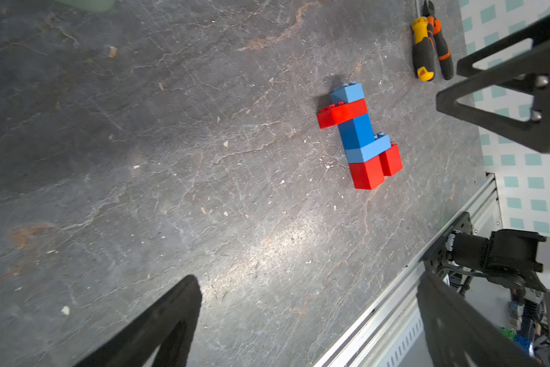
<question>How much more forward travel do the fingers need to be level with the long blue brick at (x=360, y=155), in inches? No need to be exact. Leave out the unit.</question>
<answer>8</answer>
